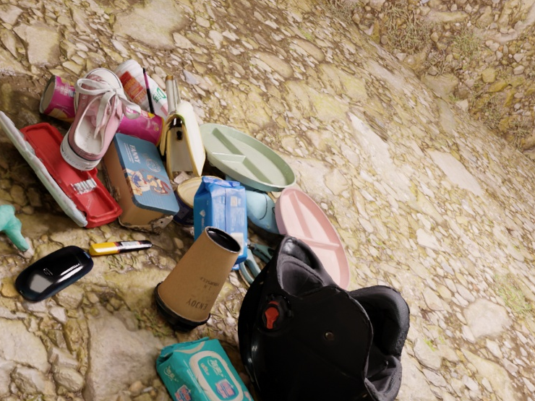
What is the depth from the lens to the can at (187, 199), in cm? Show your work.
Edge pixels: (212, 175), (181, 225)
Physical span parallel to the image plane ≈ 10.3 cm
Span in the image = √((212 − 181)² + (225 − 175)²) = 59 px
Focal length ≈ 660 px
Depth = focal length × physical span / span in the image = 660 × 10.3 / 59 = 115.2 cm
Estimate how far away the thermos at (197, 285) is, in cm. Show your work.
Edge pixels: (235, 240), (167, 320)
Physical span parallel to the image plane ≈ 15.3 cm
Span in the image = √((235 − 167)² + (320 − 240)²) = 105 px
Depth = focal length × physical span / span in the image = 660 × 15.3 / 105 = 96.2 cm
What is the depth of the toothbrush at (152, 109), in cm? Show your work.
Edge pixels: (145, 68), (166, 156)
Physical span parallel to the image plane ≈ 17.0 cm
Span in the image = √((166 − 145)² + (156 − 68)²) = 90 px
Depth = focal length × physical span / span in the image = 660 × 17.0 / 90 = 124.7 cm
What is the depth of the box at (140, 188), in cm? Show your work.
Edge pixels: (127, 135), (154, 232)
Physical span parallel to the image plane ≈ 16.7 cm
Span in the image = √((154 − 127)² + (232 − 135)²) = 101 px
Depth = focal length × physical span / span in the image = 660 × 16.7 / 101 = 109.1 cm
